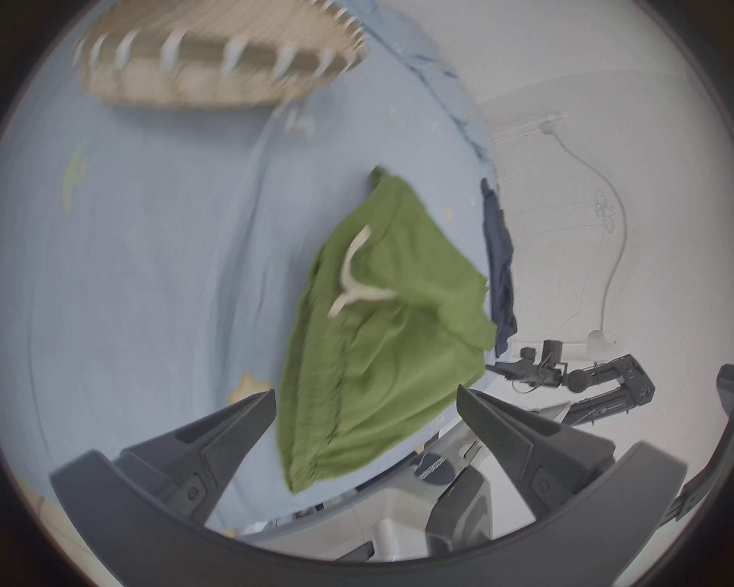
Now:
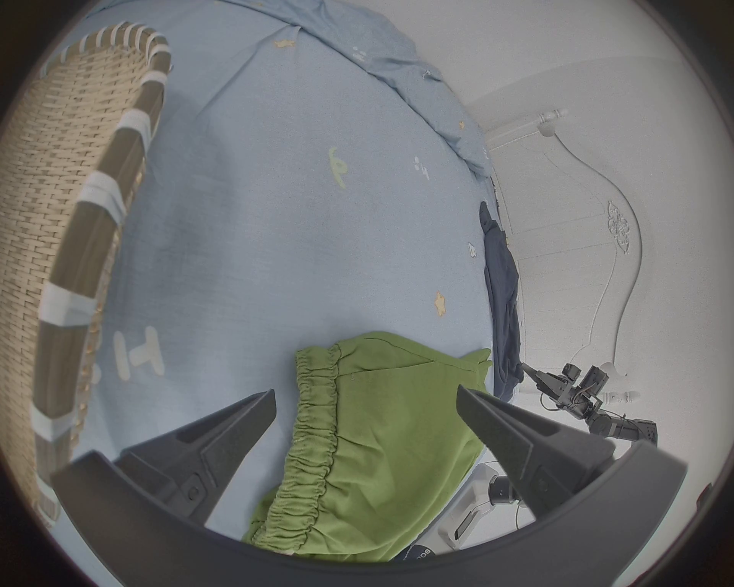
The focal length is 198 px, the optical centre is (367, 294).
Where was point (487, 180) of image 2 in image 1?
[490, 164]
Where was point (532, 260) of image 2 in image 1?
[526, 237]
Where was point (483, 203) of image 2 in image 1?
[484, 179]
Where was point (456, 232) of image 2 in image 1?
[461, 182]
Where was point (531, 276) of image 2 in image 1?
[525, 251]
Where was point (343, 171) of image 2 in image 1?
[394, 112]
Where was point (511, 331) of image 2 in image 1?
[506, 287]
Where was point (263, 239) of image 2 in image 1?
[360, 121]
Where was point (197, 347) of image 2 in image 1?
[328, 142]
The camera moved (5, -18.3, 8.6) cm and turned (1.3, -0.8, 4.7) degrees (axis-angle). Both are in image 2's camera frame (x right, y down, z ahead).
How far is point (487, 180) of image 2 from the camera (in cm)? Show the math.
Same point in image 1: (490, 164)
Lens distortion: too large to triangulate
Depth by eye ≈ 76.7 cm
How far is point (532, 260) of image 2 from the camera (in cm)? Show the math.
Same point in image 1: (526, 237)
Lens distortion: too large to triangulate
Depth by eye ≈ 72.9 cm
